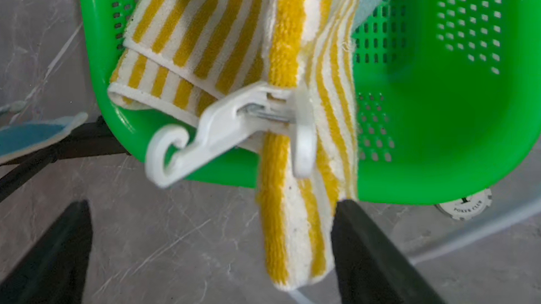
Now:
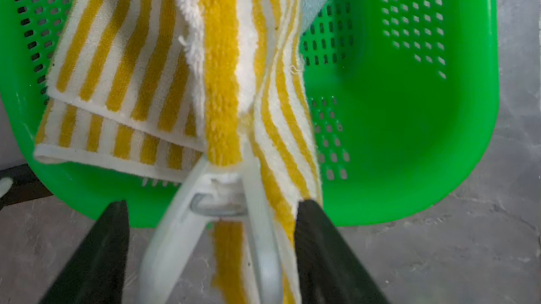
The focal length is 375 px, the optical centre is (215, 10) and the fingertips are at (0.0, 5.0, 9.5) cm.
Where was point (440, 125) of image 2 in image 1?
[489, 117]
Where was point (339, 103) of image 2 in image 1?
[387, 99]
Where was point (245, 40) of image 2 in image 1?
out of view
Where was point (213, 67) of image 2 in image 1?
out of view
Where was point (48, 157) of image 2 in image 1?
[118, 94]
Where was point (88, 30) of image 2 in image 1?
out of view
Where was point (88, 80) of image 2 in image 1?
[161, 36]
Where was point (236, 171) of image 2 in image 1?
[290, 90]
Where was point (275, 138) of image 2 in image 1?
[324, 99]
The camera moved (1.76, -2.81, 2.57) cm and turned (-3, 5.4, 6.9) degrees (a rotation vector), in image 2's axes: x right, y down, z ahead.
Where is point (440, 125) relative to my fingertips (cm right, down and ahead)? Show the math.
In image 1: (489, 117)
Lens distortion: small
Without the rotation = (489, 117) rotated by (3, -5.4, -6.9) degrees = (444, 61)
Disparity in y = 61 - 125 = -64 px
Pixels from centre = 61 - 10 = 51 px
Depth = (focal length × move down - pixels from centre × move ahead) / disparity = (375 × (-2.81) - 51 × 2.57) / (-64) = (-1053.75 - 131.07) / (-64) = -1184.82 / (-64) = 18.5 cm
Right of the camera ≈ 11.2 cm
Down from the camera ≈ 5.3 cm
Offset = (right, down, depth) - fingertips = (11.2, 5.3, 18.5) - (0.0, 5.0, 9.5) = (11.2, 0.3, 9.0) cm
Between the fingers? no
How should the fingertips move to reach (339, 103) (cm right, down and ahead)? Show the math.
In image 1: (387, 99)
Lens distortion: small
Without the rotation = (387, 99) rotated by (3, -5.4, -6.9) degrees = (352, 57)
Disparity in y = 57 - 103 = -46 px
Pixels from centre = 57 - 10 = 47 px
Depth = (focal length × move down - pixels from centre × move ahead) / disparity = (375 × (-2.81) - 47 × 2.57) / (-46) = (-1053.75 - 120.79) / (-46) = -1174.54 / (-46) = 25.5 cm
Right of the camera ≈ 8.4 cm
Down from the camera ≈ 5.9 cm
Offset = (right, down, depth) - fingertips = (8.4, 5.9, 25.5) - (0.0, 5.0, 9.5) = (8.4, 0.9, 16.0) cm
Between the fingers? no
